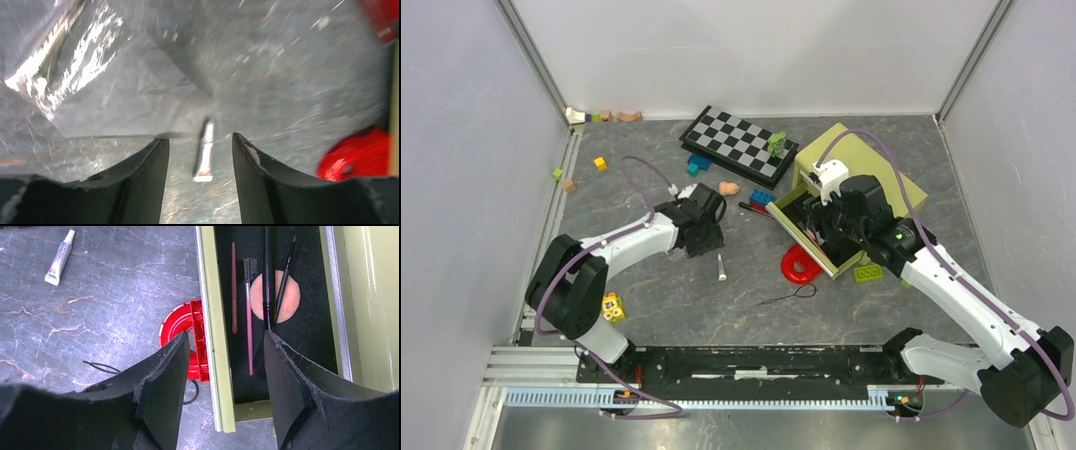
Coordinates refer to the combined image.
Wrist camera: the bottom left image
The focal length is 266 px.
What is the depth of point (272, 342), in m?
0.123
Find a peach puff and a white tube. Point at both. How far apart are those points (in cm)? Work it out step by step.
Peach puff: at (291, 300), depth ≈ 29.7 cm
White tube: at (60, 257), depth ≈ 32.2 cm
Gap across the image ≈ 28.2 cm
Depth gap = 32.2 - 29.7 = 2.5 cm
Total distance = √(gap across the image² + depth gap²) = √(28.2² + 2.5²) = 28.3 cm
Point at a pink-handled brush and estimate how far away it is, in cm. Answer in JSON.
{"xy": [249, 338], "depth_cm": 30.2}
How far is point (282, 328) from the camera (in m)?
0.308
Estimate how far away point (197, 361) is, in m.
0.306
